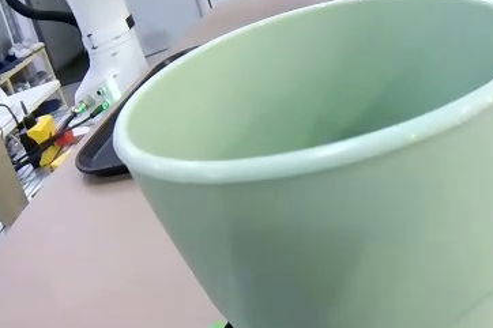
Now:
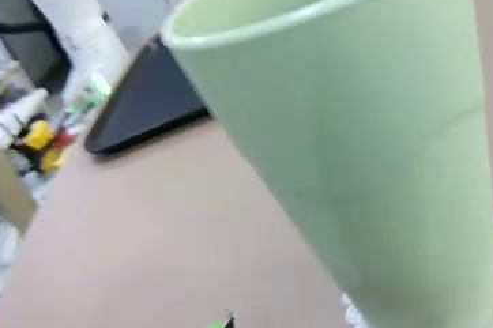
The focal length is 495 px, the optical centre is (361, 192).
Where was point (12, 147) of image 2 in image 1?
[14, 135]
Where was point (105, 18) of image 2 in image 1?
[129, 22]
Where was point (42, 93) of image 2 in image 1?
[55, 84]
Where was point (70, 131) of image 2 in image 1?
[74, 131]
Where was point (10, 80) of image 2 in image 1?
[31, 60]
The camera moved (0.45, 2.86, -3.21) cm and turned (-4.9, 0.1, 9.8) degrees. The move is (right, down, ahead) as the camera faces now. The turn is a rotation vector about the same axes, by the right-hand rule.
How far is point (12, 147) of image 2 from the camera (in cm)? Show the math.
Match in image 1: (14, 135)
Lens distortion: too large to triangulate
Estimated depth ≈ 96.1 cm
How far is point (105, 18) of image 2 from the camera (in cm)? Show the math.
Match in image 1: (129, 22)
Lens distortion: too large to triangulate
Estimated depth ≈ 89.3 cm
